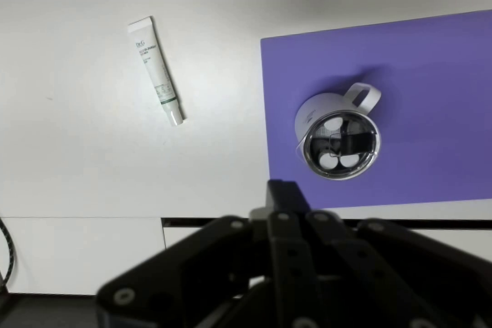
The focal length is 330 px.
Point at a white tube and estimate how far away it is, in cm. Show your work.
Location: (156, 70)
Endpoints: (139, 20), (173, 125)
Size in pixels = √((173 - 139)² + (125 - 20)²) = 110 px
Real size ≈ 14.1 cm
Distance = focal length · real size / size in pixels = 330 · 14.1 / 110 = 42.3 cm
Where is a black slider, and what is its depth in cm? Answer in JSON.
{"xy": [356, 143], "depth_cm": 37.9}
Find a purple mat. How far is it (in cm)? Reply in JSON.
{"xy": [436, 122], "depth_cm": 45.4}
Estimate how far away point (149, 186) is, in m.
0.538
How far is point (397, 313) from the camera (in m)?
0.073
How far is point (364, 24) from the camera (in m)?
0.414
